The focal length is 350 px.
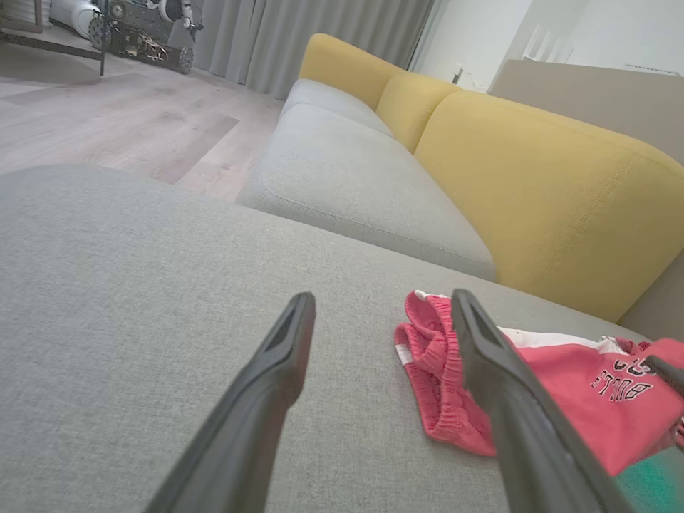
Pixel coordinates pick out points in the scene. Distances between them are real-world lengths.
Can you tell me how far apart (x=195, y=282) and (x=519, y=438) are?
0.285 metres

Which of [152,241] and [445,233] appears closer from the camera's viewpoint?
[152,241]

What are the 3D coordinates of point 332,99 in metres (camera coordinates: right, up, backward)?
(-0.050, 0.891, -2.027)

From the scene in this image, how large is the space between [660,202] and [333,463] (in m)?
0.772

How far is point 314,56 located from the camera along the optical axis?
105.30 inches

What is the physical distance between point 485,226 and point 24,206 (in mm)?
881

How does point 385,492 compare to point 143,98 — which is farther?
point 143,98

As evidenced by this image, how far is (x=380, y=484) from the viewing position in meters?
0.201

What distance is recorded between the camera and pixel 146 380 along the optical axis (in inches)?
8.43

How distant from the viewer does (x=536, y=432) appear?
0.188ft

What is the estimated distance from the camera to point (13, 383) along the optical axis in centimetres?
19.2

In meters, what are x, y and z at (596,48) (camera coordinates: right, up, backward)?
(1.138, 0.940, -1.448)

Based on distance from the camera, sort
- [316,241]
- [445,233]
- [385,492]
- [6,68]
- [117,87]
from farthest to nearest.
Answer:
[117,87] > [6,68] > [445,233] > [316,241] > [385,492]

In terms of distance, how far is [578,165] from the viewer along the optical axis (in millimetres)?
669

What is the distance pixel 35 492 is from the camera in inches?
6.18

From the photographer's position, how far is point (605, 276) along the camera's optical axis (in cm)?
68.1

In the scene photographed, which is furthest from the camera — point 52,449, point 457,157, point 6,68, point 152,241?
point 6,68

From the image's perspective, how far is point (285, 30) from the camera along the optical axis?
3.272 metres

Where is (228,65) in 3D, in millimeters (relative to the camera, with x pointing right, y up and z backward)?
(-1040, 1767, -3385)

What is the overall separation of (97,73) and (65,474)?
2.545m

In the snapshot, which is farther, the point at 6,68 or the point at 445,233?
the point at 6,68

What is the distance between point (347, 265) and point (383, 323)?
101 mm

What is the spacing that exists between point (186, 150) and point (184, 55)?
1838mm
